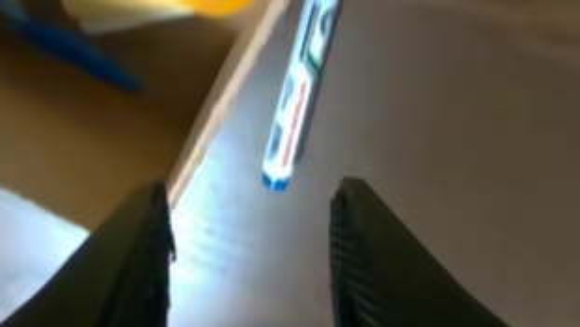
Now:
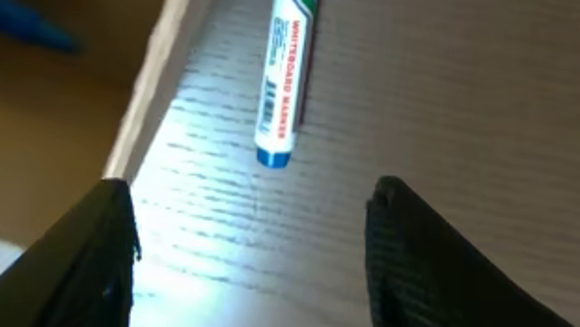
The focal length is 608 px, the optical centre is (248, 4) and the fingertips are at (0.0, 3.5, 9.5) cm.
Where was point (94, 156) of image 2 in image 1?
[138, 170]
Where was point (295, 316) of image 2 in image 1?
[277, 306]
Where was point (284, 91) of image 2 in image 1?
[289, 132]
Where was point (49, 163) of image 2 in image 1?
[105, 171]
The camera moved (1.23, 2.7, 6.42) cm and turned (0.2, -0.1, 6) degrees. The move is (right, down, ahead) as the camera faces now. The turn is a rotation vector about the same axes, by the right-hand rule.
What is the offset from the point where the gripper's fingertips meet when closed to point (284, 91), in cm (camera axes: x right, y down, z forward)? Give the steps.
Match in image 1: (289, 132)
Lens distortion: small
Corrected for the turn = (289, 132) rotated by (-0.2, 0.1, -6) degrees = (303, 129)
Shift in y = 129 − 91 = 38 px
Pixels from centre = 129 − 4 = 125 px
Depth = (focal length × move down − pixels from centre × move ahead) / shift = (608 × 2.7 − 125 × 6.42) / 38 = (1641.6 − 802.5) / 38 = 839.1 / 38 = 22.1 cm
Right of the camera = (x − centre x) × depth / focal length = (284 − 248) × 22.1 / 608 = 1.3 cm
Down from the camera = (y − centre y) × depth / focal length = (91 − 4) × 22.1 / 608 = 3.2 cm
Offset = (right, down, depth) − fingertips = (1.3, 3.2, 22.1) − (0.0, 3.5, 9.5) = (1.3, -0.3, 12.6) cm
Would the fingertips close on that exact spot? no
